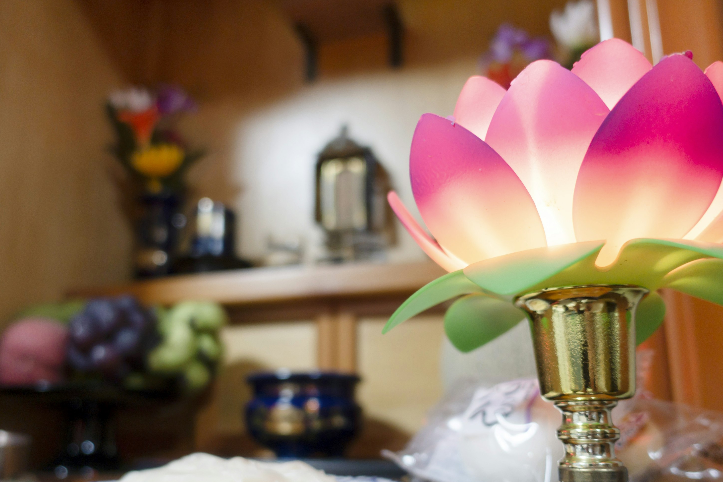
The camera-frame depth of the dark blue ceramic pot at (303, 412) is 22.2 in.
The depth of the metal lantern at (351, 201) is 28.1 in.
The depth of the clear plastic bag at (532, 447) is 13.8 in.
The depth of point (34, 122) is 27.5 in.
